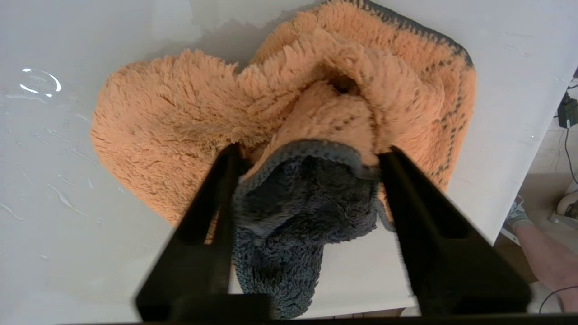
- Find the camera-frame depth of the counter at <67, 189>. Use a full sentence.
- The distance from the camera to the counter at <67, 189> is 13 cm.
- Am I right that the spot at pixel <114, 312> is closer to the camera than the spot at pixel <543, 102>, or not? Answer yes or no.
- No.
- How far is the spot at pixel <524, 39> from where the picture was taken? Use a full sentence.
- The camera sees the spot at pixel <524, 39> at a depth of 13 cm.
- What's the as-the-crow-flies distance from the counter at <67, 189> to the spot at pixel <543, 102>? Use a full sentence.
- The estimated distance from the spot at pixel <543, 102> to the counter at <67, 189> is 24 cm.
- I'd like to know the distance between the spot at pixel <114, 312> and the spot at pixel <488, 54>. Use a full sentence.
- The distance of the spot at pixel <114, 312> from the spot at pixel <488, 54> is about 25 cm.
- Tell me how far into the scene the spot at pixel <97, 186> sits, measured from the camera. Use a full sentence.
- The z-distance from the camera to the spot at pixel <97, 186> is 14 cm.
